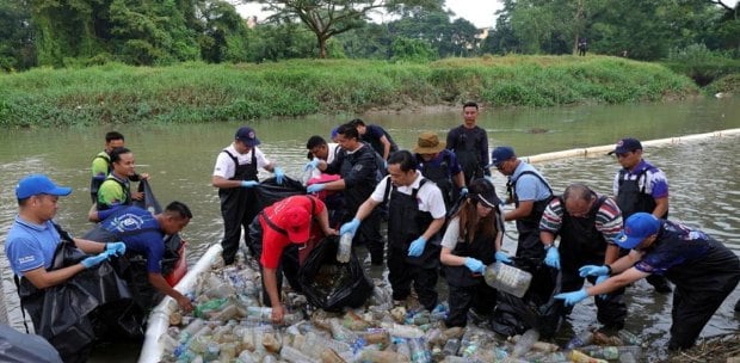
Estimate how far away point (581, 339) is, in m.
4.406
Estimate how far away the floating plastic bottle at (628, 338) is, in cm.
452.0
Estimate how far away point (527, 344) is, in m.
4.309
